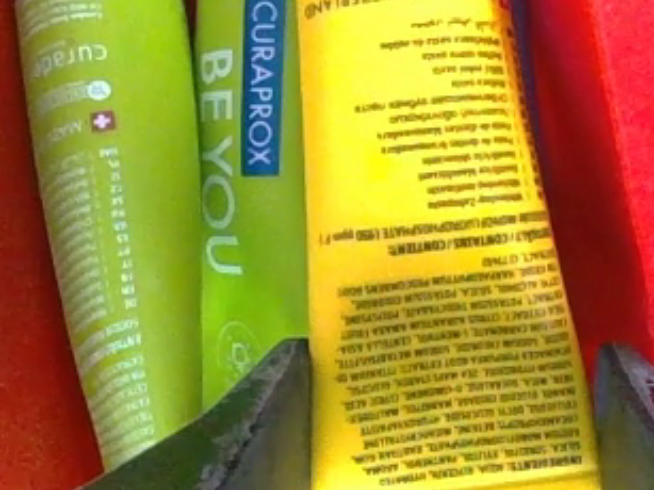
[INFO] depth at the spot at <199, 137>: 17 centimeters.
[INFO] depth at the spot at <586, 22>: 12 centimeters.
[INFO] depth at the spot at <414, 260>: 14 centimeters.
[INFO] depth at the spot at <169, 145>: 16 centimeters.
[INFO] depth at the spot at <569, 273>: 16 centimeters.
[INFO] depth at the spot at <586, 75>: 13 centimeters.
